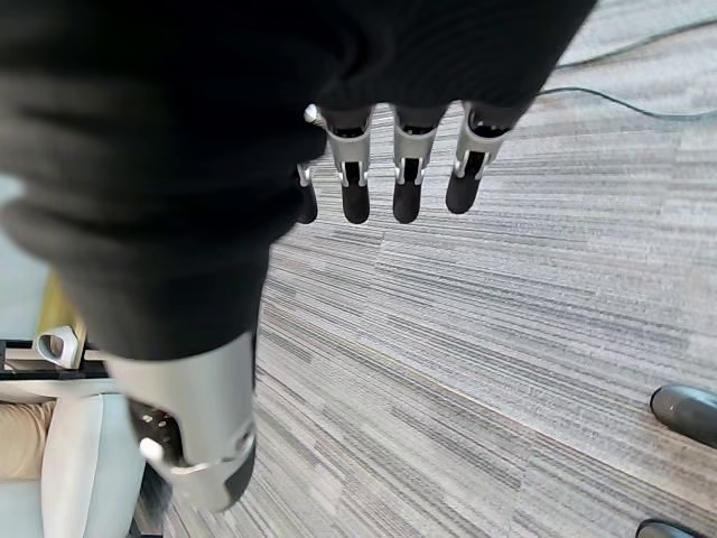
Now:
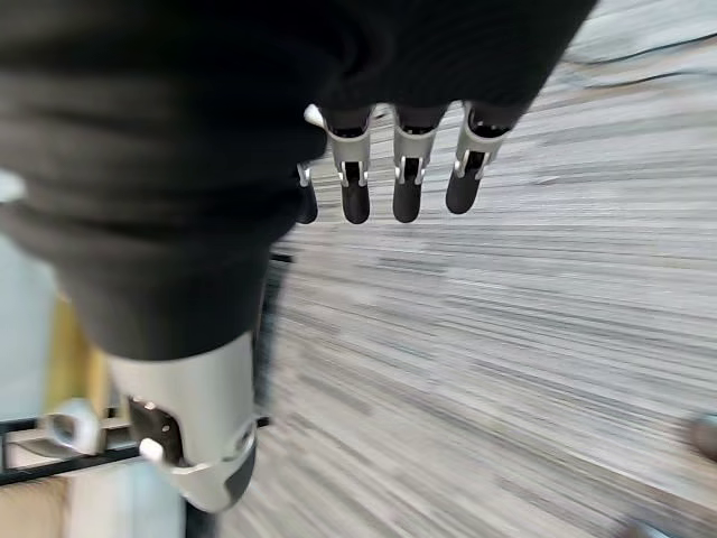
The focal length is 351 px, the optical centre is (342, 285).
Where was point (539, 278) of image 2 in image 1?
[440, 250]
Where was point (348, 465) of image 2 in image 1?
[288, 404]
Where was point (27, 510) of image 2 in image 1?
[13, 429]
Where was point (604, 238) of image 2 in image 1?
[488, 220]
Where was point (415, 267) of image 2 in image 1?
[357, 239]
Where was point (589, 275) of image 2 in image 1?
[474, 248]
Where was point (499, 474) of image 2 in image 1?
[393, 405]
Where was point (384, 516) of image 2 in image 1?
[309, 444]
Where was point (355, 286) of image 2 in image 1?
[312, 254]
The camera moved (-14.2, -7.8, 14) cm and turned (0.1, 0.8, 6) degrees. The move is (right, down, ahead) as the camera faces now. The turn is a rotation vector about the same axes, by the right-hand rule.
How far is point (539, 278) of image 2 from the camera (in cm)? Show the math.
In image 1: (440, 250)
Lens distortion: small
With the camera's turn undone = (440, 250) rotated by (-0.1, -0.8, -6) degrees = (431, 241)
Shift in x = 431 − 539 = -108 px
Pixels from centre = 431 − 342 = 89 px
Depth = (focal length × move right − pixels from centre × move ahead) / shift = (351 × (-14.2) − 89 × 14) / (-108) = (-4984.2 − 1246) / (-108) = -6230.2 / (-108) = 57.7 cm
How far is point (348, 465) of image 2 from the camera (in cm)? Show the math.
In image 1: (288, 404)
Lens distortion: small
With the camera's turn undone = (288, 404) rotated by (-0.1, -0.8, -6) degrees = (296, 410)
Shift in y = 410 − 465 = -55 px
Pixels from centre = 410 − 285 = 125 px
Depth = (focal length × move down − pixels from centre × move ahead) / shift = (351 × (-7.8) − 125 × 14) / (-55) = (-2737.8 − 1750) / (-55) = -4487.8 / (-55) = 81.6 cm
